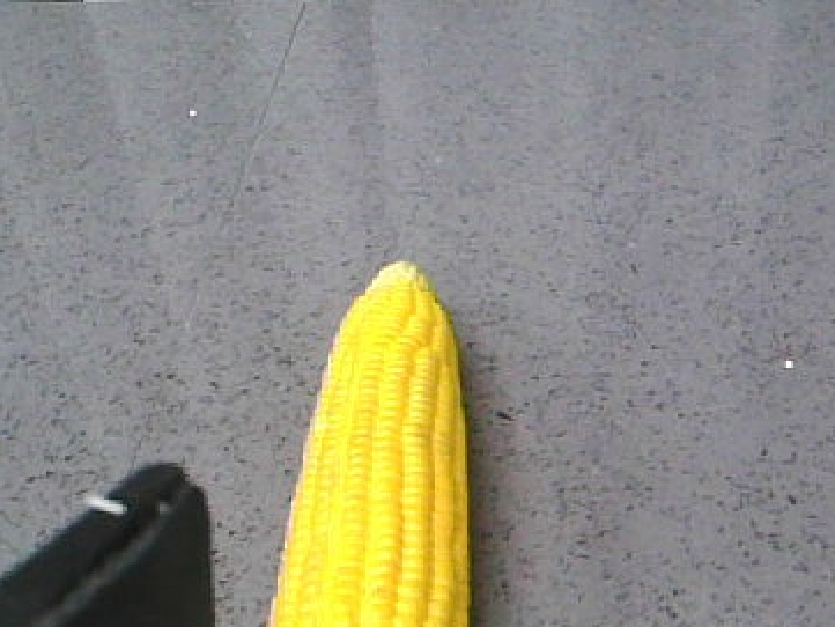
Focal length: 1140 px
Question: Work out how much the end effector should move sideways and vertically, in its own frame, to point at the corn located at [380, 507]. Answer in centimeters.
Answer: The gripper should go 4.2 cm left and 10.6 cm down.

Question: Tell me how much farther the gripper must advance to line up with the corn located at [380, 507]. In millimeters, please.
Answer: The corn located at [380, 507]: 159 mm.

